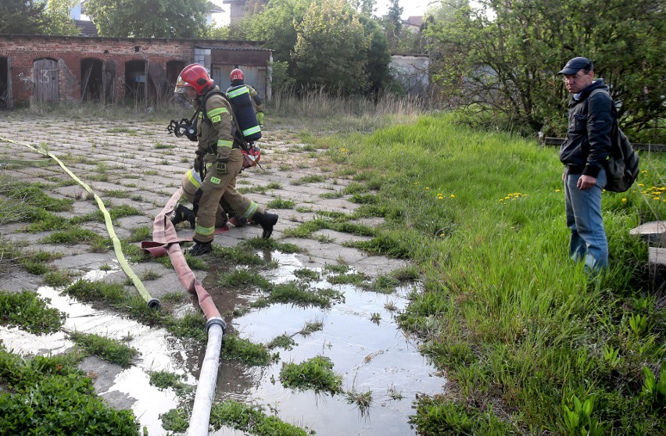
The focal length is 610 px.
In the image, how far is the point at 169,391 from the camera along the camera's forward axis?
364 cm

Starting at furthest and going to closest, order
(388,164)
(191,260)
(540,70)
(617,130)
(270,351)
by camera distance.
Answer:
1. (540,70)
2. (388,164)
3. (191,260)
4. (617,130)
5. (270,351)

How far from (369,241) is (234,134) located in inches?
74.1

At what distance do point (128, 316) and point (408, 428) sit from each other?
2373 millimetres

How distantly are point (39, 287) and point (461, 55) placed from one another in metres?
11.6

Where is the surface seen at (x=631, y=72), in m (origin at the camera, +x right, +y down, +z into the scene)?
(5.57, -2.72, 11.35)

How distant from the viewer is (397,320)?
4.89 metres

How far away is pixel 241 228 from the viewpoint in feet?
24.1

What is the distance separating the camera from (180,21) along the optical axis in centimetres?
3509

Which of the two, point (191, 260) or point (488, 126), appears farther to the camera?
point (488, 126)

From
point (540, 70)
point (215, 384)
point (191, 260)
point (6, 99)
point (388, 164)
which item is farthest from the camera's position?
point (6, 99)

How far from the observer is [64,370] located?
362 centimetres

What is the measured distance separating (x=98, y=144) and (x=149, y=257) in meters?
8.26

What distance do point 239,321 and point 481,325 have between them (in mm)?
1821

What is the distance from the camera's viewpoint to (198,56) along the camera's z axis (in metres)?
27.4

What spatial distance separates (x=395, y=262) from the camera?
6289mm

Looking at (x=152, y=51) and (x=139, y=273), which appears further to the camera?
(x=152, y=51)

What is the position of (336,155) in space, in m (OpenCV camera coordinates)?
(0.07, -1.25, 12.29)

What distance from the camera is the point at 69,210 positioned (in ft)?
24.8

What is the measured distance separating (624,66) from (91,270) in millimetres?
10105

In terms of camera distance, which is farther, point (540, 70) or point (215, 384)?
point (540, 70)

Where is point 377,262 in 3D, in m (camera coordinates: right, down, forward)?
(0.45, 0.46, 6.27)

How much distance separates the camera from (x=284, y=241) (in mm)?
6898
